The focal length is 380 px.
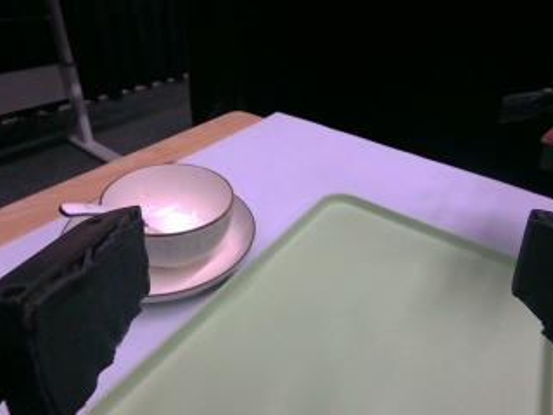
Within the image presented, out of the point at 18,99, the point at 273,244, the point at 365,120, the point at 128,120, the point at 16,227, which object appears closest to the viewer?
the point at 273,244

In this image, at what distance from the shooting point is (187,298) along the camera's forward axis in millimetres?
340

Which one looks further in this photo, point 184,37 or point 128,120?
point 184,37

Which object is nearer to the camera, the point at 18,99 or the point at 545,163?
the point at 545,163

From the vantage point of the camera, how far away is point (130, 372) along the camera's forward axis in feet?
0.872

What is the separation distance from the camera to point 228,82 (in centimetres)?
159.0

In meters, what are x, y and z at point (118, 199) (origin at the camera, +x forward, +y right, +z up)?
(0.349, -0.143, 0.007)

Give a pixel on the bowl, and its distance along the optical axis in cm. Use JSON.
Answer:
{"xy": [168, 210], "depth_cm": 37.7}

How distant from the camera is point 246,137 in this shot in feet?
2.059

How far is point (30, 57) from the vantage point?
1.822 metres

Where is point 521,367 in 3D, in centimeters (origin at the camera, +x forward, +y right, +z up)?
(29.3, 19.9, -13.0)

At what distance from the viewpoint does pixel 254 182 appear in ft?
1.679

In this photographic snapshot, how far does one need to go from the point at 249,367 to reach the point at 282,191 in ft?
0.840

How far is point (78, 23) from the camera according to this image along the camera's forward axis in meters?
2.012

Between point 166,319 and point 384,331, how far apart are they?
186 mm

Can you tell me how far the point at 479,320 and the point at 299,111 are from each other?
4.044ft

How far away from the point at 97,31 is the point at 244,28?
113.3 centimetres

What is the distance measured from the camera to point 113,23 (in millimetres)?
2157
